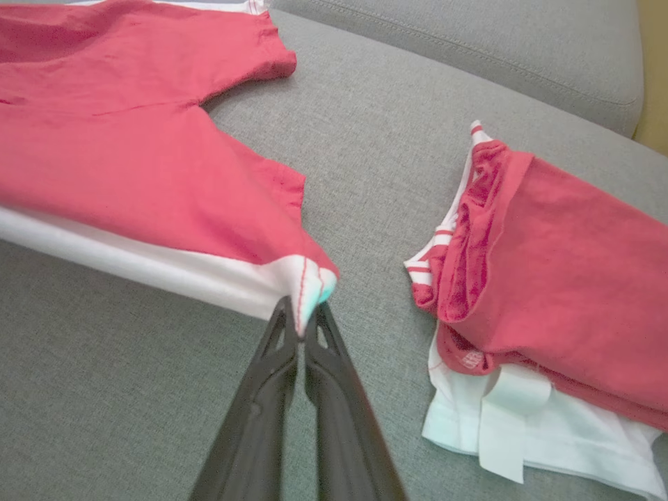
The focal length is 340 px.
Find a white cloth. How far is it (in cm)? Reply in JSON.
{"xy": [519, 424], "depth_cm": 17.0}
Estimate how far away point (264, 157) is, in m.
0.22
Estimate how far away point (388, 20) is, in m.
0.45
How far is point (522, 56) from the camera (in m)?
0.42
